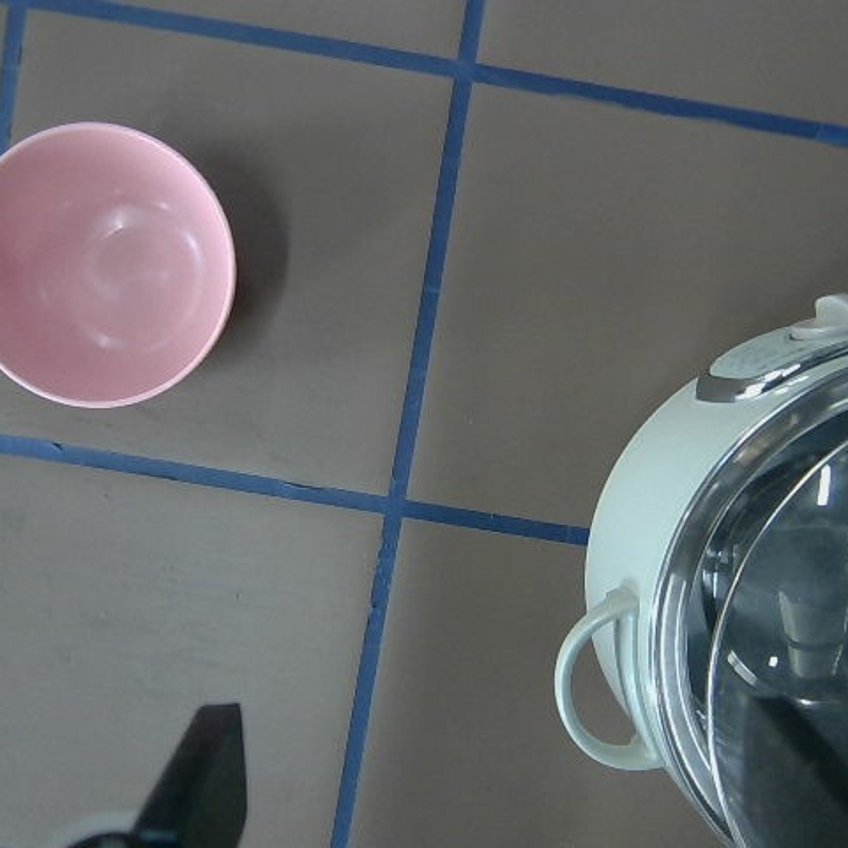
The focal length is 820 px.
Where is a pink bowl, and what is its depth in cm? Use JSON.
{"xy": [94, 246], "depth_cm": 43.3}
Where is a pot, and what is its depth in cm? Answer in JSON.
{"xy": [781, 622], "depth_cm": 41.0}
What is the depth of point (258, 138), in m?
0.440
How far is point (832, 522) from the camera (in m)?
0.408
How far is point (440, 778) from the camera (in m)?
0.470
